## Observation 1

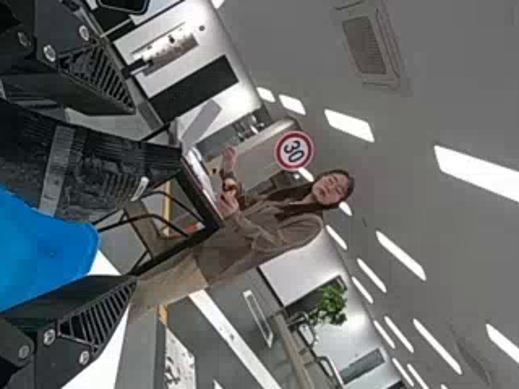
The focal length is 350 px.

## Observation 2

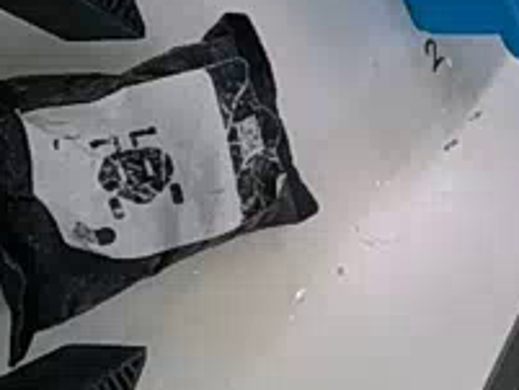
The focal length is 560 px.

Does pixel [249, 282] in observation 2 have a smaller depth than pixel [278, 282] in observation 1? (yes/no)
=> Yes
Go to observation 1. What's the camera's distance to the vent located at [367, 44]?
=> 3.35 metres
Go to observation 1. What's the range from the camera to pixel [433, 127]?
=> 3.04 metres
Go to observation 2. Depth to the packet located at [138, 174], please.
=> 0.19 metres
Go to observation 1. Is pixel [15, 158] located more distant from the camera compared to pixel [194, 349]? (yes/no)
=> No
